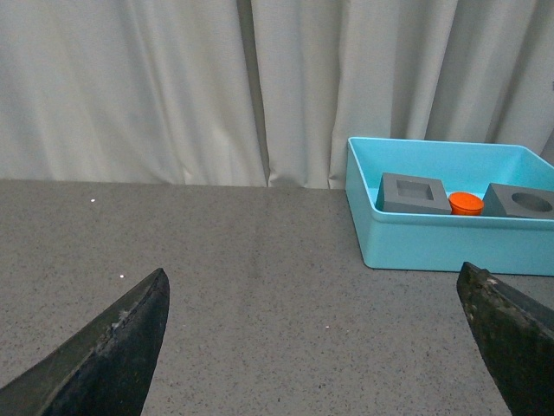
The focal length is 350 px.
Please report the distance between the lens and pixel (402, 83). Roughly 58.1 cm.
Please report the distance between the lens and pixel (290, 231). Roughly 55.7 cm.
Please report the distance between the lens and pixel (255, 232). Roughly 55.2 cm.
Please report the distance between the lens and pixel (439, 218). Roughly 42.3 cm.
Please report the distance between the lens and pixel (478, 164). Roughly 63.8 cm.
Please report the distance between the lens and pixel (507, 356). Roughly 8.1 cm.
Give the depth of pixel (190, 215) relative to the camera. Roughly 58.7 cm.
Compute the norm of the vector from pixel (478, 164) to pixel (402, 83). Roughly 21.5 cm.
